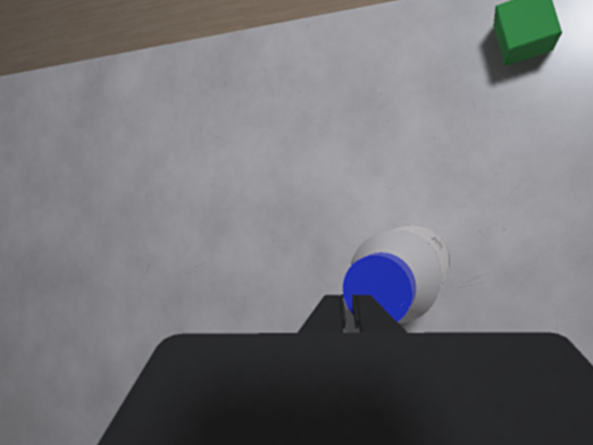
L/R offset from the jaws to the block (inches) ... 5 right
fingertip distance (the bottle) (inches) ... 1
remaining end effector advance to the block (inches) ... 5
end effector to the point at [283, 217] axial (inches) ... 7
